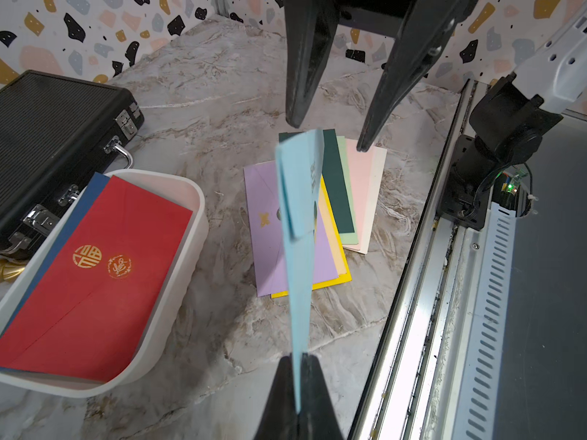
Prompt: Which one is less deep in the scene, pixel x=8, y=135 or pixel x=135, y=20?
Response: pixel x=8, y=135

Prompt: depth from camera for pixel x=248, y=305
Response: 317 millimeters

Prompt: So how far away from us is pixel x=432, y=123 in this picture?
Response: 516 millimeters

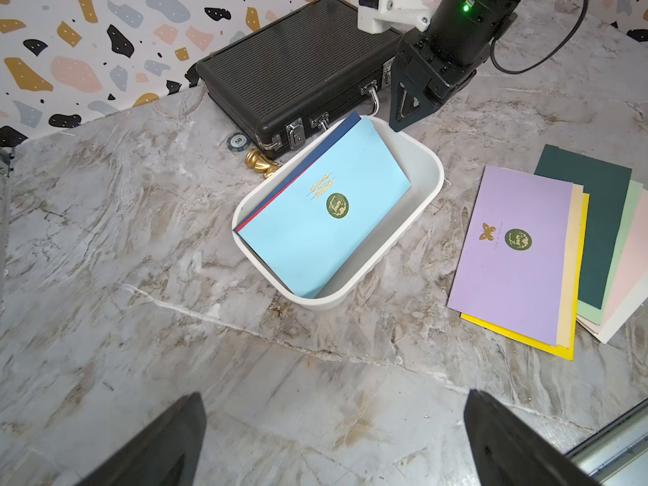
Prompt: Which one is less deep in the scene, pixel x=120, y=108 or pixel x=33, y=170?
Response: pixel x=33, y=170

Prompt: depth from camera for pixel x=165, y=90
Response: 545 millimeters

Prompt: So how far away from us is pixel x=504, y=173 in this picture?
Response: 387 millimeters

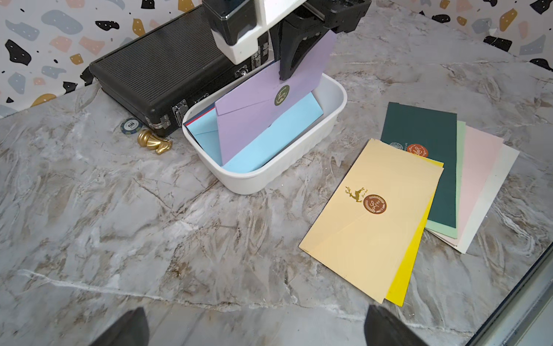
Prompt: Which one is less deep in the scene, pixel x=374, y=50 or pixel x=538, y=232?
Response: pixel x=538, y=232

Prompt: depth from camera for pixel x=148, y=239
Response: 318 millimeters

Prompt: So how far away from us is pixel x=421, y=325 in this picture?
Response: 283 millimeters

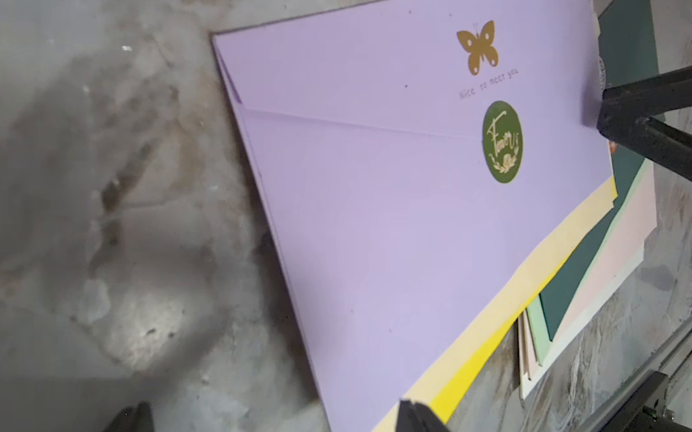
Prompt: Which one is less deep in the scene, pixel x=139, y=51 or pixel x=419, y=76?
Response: pixel x=139, y=51

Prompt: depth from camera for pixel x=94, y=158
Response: 79 millimeters

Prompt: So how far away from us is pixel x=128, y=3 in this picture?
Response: 79 millimeters

